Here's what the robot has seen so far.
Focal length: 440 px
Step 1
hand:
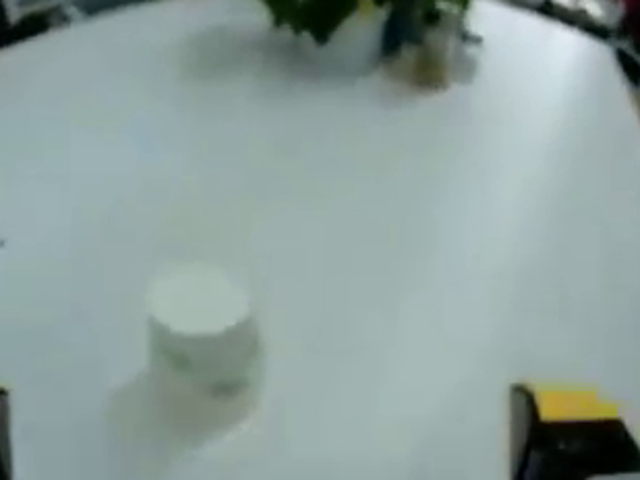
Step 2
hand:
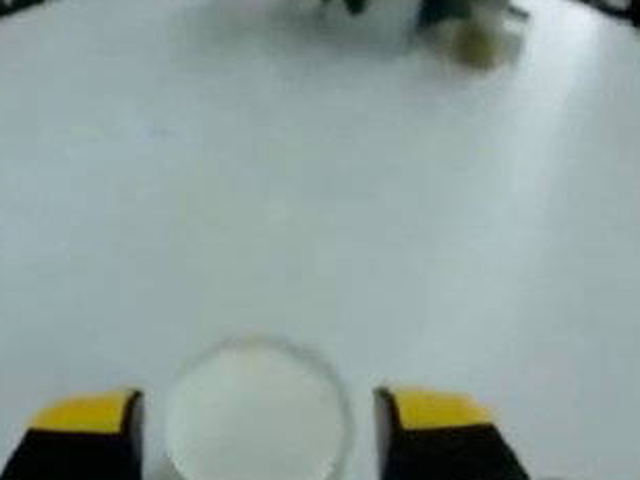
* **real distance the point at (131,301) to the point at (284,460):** 6 in
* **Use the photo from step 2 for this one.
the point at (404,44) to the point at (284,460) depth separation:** 18 in
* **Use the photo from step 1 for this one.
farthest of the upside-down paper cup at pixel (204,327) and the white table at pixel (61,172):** The white table
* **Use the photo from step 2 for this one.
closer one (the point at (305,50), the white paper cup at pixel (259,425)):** The white paper cup at pixel (259,425)
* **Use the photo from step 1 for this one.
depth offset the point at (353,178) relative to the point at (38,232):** 4 in
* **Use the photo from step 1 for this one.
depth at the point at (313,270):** 13 in
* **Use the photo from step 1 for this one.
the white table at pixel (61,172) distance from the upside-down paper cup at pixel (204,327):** 12 in
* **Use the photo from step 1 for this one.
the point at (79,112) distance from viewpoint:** 19 in
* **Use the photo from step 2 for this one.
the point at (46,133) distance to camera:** 13 in
